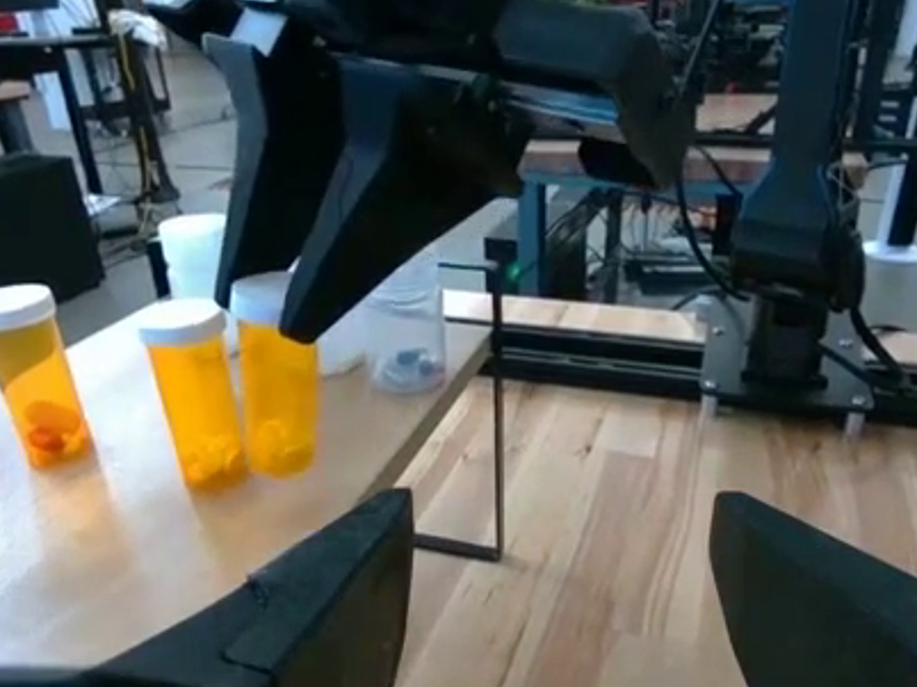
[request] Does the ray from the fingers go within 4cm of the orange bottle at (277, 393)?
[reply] no
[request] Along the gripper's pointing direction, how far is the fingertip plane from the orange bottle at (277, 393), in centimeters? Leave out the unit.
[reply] 13.2
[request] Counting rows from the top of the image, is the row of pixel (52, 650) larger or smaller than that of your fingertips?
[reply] larger
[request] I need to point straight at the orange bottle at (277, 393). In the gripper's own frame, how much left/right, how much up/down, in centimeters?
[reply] left: 8.7; down: 2.6
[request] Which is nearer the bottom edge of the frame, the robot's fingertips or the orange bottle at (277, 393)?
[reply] the robot's fingertips
